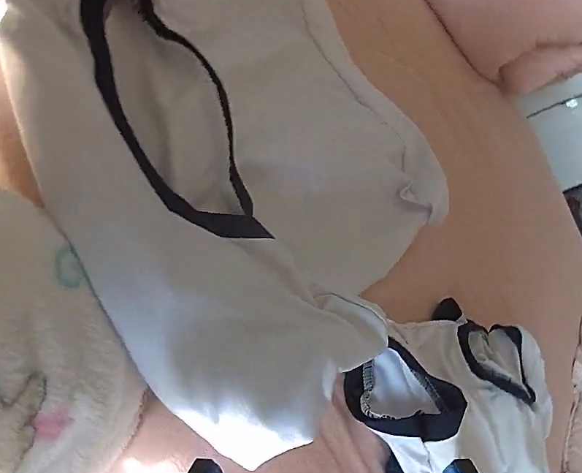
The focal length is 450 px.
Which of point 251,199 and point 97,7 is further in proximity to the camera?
point 251,199

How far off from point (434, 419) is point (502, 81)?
1.04m

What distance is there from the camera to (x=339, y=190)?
12.27 inches

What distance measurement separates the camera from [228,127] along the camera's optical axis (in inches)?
9.12

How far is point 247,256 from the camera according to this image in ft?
0.68

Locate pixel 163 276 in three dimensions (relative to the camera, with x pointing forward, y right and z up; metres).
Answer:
(0.159, -0.046, -0.013)

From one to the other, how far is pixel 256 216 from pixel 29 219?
0.458 ft

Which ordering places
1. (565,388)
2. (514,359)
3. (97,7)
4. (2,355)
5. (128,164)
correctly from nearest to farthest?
(2,355), (128,164), (97,7), (514,359), (565,388)

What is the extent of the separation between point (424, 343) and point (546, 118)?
1.98 metres

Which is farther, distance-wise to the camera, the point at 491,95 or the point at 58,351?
the point at 491,95

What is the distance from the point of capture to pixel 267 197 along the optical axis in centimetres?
27.0

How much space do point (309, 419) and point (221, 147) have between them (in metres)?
0.14

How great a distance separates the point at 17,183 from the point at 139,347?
123mm

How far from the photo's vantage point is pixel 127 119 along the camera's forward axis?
19.4cm

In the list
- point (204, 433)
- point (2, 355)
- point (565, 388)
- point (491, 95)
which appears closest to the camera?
point (2, 355)

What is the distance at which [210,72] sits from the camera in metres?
0.22

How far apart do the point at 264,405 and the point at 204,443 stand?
0.07m

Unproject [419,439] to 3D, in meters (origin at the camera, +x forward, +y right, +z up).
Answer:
(0.251, 0.080, -0.124)

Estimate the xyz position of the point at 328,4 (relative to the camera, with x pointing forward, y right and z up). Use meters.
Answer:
(0.527, 0.039, 0.304)

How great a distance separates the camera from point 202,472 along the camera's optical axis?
94mm

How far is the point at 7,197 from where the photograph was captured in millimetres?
140

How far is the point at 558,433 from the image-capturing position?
554 millimetres

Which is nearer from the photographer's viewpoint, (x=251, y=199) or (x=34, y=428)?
(x=34, y=428)
